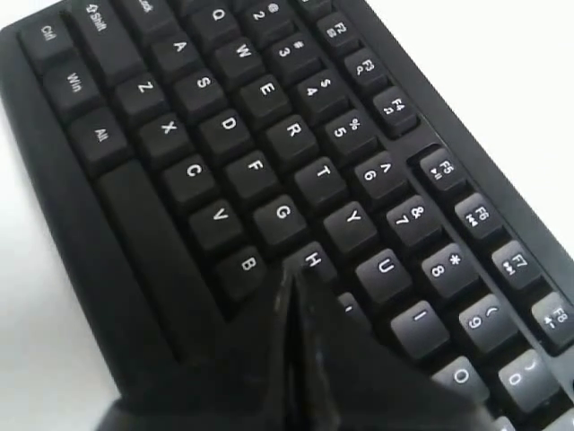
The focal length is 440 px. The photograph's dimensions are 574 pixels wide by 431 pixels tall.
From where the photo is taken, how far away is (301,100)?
0.519ft

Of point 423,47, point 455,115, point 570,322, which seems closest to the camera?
point 570,322

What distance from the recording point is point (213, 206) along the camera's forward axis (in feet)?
0.479

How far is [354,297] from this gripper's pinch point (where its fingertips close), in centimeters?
2.7

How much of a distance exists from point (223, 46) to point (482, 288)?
122 millimetres

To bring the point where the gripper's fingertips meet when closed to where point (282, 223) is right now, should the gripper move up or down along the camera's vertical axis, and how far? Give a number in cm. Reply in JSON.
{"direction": "up", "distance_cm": 2.6}

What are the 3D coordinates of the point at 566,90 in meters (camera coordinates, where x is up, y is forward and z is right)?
(0.043, 0.176, 0.111)

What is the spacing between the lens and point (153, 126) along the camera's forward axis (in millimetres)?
155

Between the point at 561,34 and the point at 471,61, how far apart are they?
0.135 ft

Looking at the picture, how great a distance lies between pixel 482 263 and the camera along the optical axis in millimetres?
141

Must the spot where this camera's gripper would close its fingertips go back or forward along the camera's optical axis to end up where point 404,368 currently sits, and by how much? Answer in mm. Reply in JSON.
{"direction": "back", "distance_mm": 52}

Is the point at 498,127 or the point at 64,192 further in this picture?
the point at 498,127

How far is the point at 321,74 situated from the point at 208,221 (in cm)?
6.7

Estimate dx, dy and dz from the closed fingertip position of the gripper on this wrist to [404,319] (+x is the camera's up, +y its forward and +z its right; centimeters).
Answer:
(-0.3, 1.4, 3.4)

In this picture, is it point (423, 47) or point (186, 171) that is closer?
point (186, 171)

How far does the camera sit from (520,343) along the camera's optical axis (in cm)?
13.4

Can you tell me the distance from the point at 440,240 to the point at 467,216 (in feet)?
0.038

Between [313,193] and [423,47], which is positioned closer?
[313,193]

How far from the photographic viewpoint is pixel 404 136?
0.157m

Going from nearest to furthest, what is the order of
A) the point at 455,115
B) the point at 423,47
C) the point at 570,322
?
the point at 570,322 → the point at 455,115 → the point at 423,47

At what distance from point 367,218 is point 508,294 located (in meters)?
0.049

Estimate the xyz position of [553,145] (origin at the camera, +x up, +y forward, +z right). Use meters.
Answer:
(0.020, 0.169, 0.101)

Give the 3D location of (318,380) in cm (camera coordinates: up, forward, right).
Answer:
(-2.6, 6.3, 0.5)

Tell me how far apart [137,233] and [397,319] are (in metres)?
0.086

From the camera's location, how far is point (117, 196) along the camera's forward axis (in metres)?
0.148

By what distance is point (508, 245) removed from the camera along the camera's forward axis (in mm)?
141

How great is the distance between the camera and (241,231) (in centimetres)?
14.3
